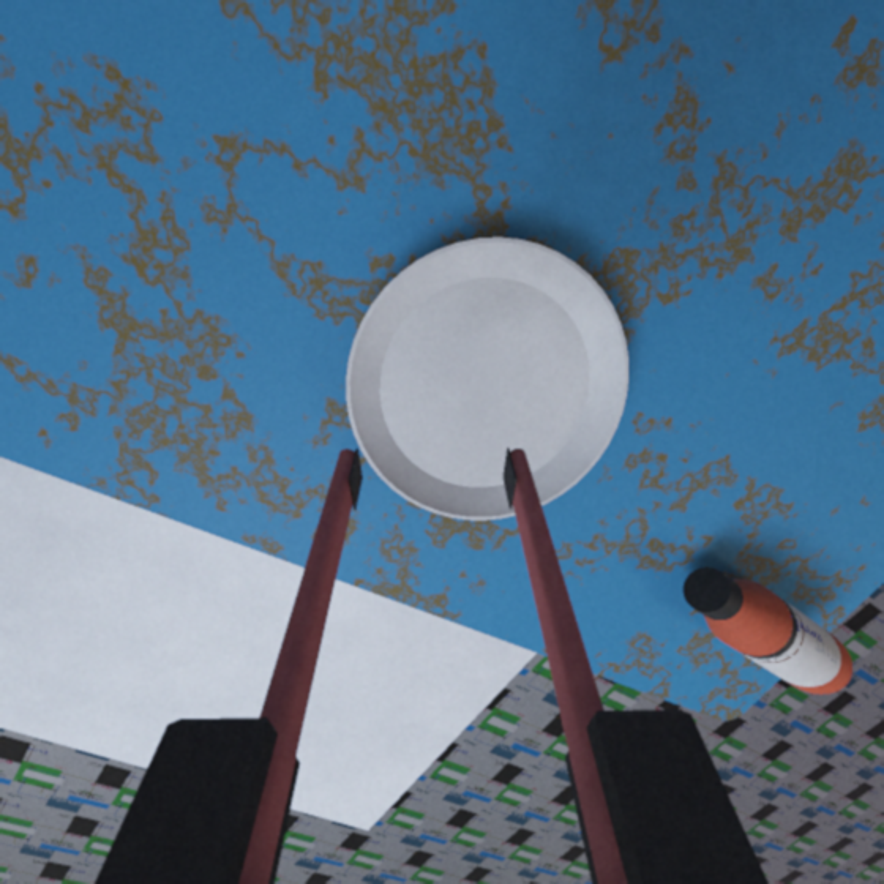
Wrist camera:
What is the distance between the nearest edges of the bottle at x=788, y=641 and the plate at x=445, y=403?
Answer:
4.7in
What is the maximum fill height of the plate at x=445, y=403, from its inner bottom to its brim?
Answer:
0.4in
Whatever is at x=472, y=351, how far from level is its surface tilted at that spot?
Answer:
0 deg
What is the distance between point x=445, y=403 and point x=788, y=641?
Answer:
10.3in
